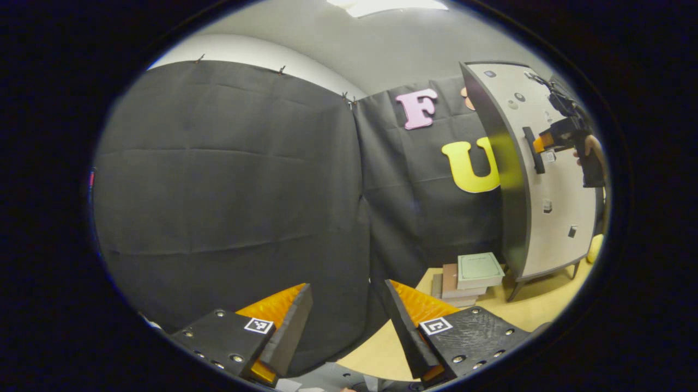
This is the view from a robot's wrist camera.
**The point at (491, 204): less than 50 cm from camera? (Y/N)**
N

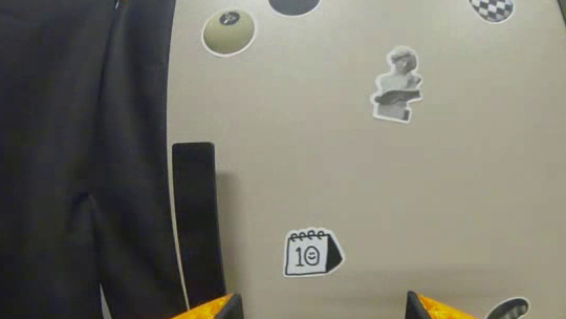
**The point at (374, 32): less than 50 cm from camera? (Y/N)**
Y

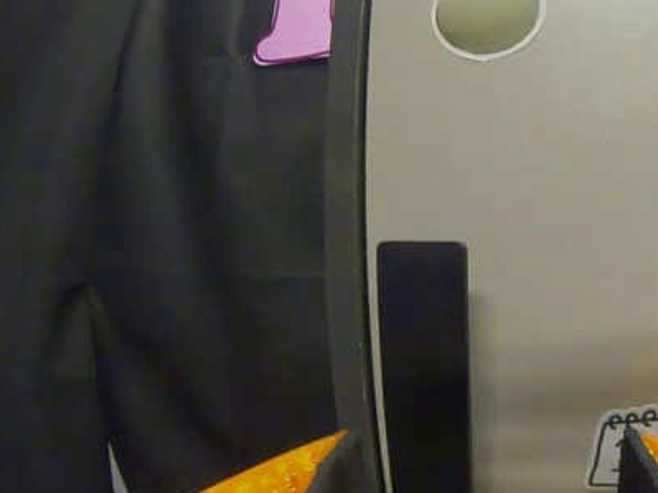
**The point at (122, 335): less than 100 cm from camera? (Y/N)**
Y

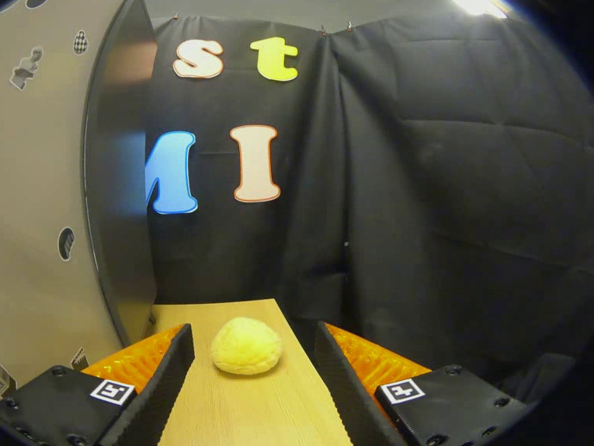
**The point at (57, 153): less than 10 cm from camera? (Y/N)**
N

